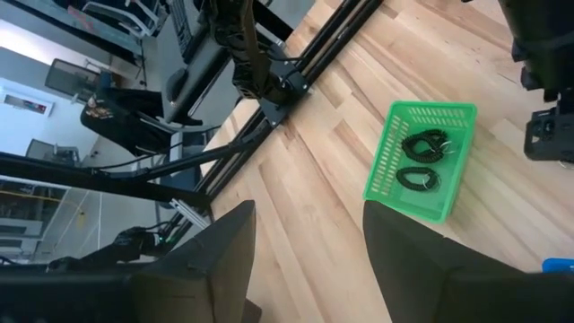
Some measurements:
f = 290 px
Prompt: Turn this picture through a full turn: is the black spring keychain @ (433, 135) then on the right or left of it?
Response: right

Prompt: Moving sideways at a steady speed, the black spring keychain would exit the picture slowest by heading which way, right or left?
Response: left

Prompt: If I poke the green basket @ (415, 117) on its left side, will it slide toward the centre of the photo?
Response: no

